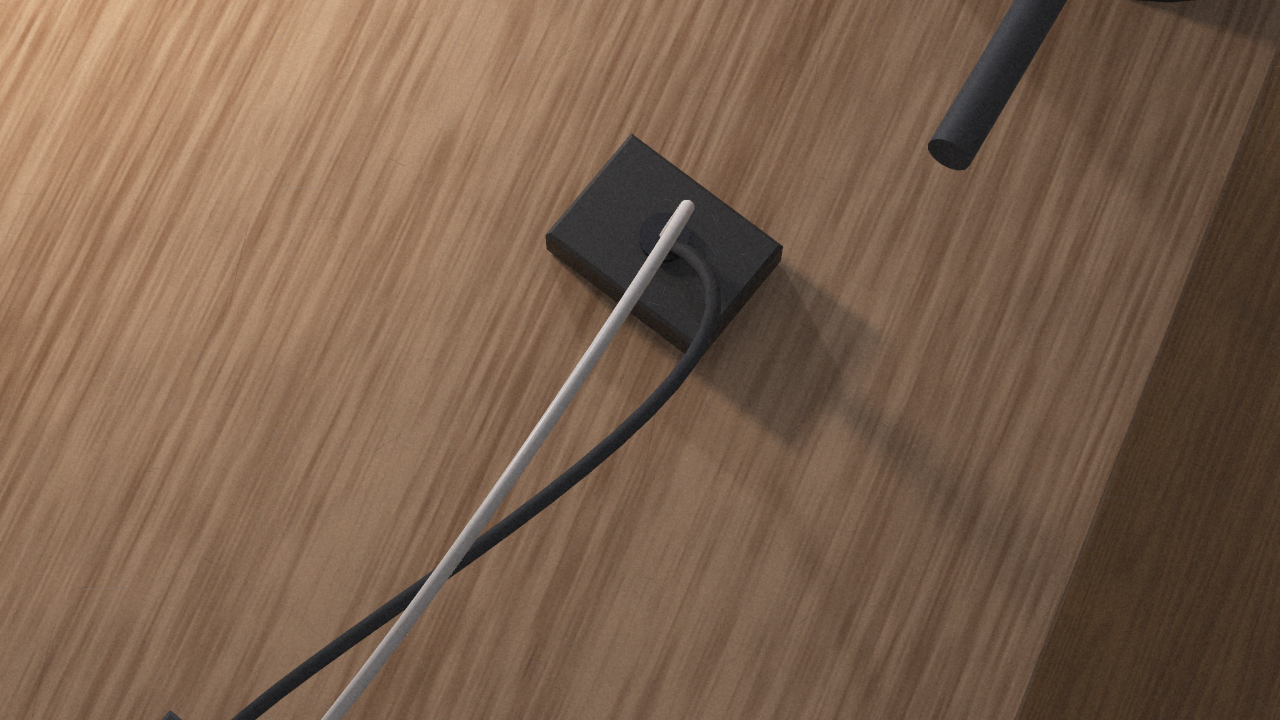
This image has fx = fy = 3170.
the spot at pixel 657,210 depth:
5.2 feet.
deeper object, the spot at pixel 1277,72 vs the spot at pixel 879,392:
The spot at pixel 1277,72.
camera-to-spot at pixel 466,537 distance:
4.3 feet.
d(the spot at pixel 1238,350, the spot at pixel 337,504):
3.8 feet.
